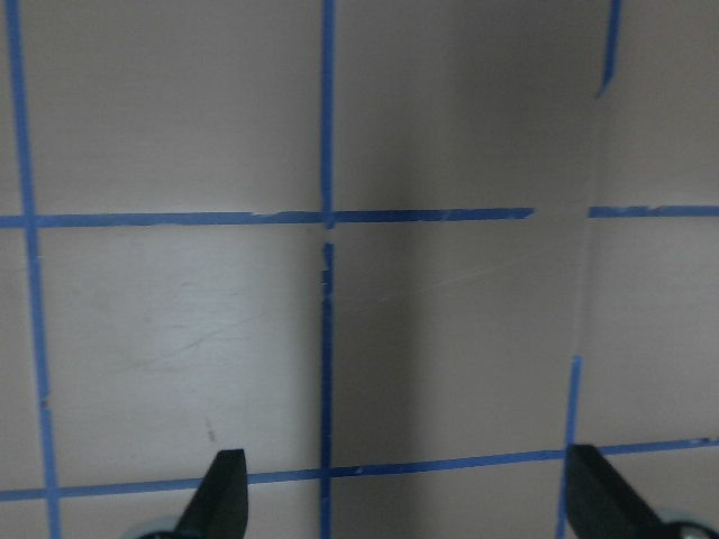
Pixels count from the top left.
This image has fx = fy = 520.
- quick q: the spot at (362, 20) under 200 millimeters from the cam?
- no
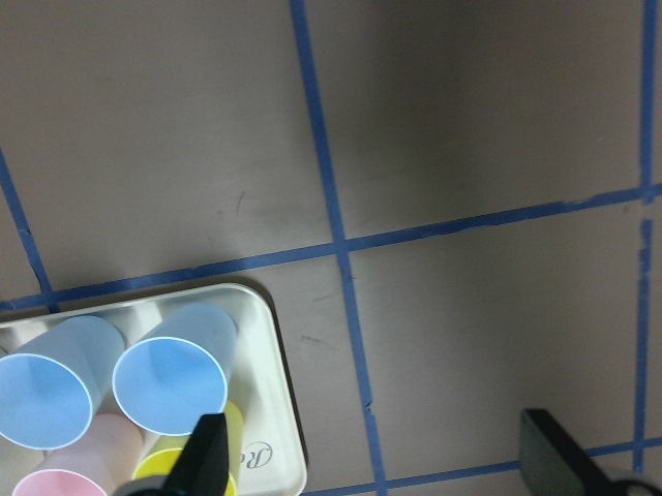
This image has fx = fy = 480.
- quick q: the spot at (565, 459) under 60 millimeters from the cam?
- no
